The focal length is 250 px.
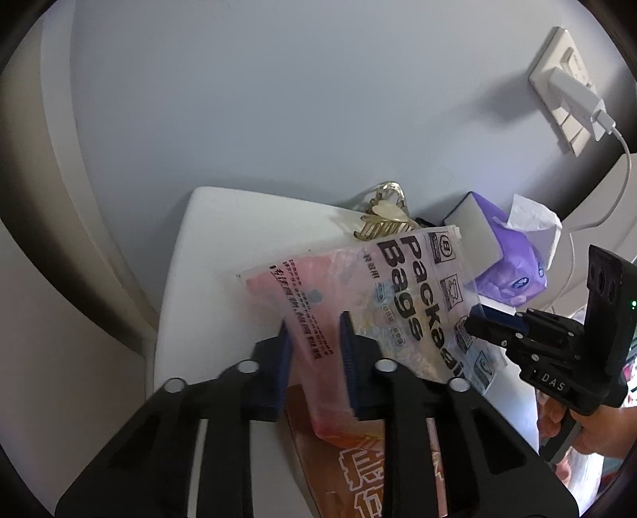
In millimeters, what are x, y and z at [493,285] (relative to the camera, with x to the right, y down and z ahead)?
(177, 25, 200)

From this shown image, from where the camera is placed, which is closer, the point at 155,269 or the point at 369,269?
the point at 369,269

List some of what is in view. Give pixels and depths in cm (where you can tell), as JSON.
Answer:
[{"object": "clear plastic bag", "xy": [398, 311]}, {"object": "wall socket", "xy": [557, 59]}, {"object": "small white table", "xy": [211, 259], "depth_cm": 14.6}, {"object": "orange-brown packet", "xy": [358, 470]}]

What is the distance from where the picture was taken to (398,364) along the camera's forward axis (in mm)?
78

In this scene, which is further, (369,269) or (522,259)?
(522,259)

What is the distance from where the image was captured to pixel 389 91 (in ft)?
0.439

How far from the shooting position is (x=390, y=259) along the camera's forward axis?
15.3cm

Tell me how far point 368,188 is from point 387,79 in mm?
103

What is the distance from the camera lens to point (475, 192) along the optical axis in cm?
22.6

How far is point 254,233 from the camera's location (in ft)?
0.551

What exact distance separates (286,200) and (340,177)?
5.0 centimetres

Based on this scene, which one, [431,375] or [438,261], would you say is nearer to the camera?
[431,375]

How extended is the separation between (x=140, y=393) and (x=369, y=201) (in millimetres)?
533

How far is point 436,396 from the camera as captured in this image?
0.065 meters

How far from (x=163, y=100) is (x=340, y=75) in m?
0.114

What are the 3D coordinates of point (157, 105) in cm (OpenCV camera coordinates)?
(-10.3, -10.1, 11.2)

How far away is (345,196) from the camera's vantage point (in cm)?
21.7

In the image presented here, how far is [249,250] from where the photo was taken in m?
0.159
